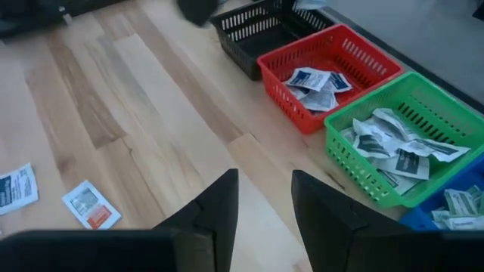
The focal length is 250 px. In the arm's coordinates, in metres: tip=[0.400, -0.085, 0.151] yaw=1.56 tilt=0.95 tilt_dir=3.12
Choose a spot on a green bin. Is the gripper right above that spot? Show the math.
Green bin: at (444, 121)
Going straight down, the gripper lands at: (250, 245)
Offset right in the picture ≈ 0.232 m
Offset up in the picture ≈ 0.132 m
Picture right, in the arm's axes = (cos(yaw), sin(yaw)) = (cos(1.56), sin(1.56)) = (0.011, 1.000)
Picture up, in the arm's axes = (-sin(yaw), cos(yaw)) = (-1.000, 0.011)
Move = offset right × picture right + offset up × picture up = 0.232 × (0.011, 1.000) + 0.132 × (-1.000, 0.011) = (-0.129, 0.233) m
Goal = tip + move = (0.400, -0.085) + (-0.129, 0.233) = (0.271, 0.148) m
Length of the move = √((-0.129)² + 0.233²) = 0.266 m
Lined up (within 0.02 m)? 0.266 ≥ 0.02, so no
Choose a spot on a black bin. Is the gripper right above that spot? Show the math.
Black bin: at (258, 27)
Going straight down, the gripper lands at: (250, 245)
Offset right in the picture ≈ 0.017 m
Offset up in the picture ≈ 0.334 m
Picture right, in the arm's axes = (cos(yaw), sin(yaw)) = (cos(1.56), sin(1.56)) = (0.011, 1.000)
Picture up, in the arm's axes = (-sin(yaw), cos(yaw)) = (-1.000, 0.011)
Move = offset right × picture right + offset up × picture up = 0.017 × (0.011, 1.000) + 0.334 × (-1.000, 0.011) = (-0.334, 0.021) m
Goal = tip + move = (0.400, -0.085) + (-0.334, 0.021) = (0.066, -0.064) m
Length of the move = √((-0.334)² + 0.021²) = 0.335 m
Lined up (within 0.02 m)? 0.335 ≥ 0.02, so no
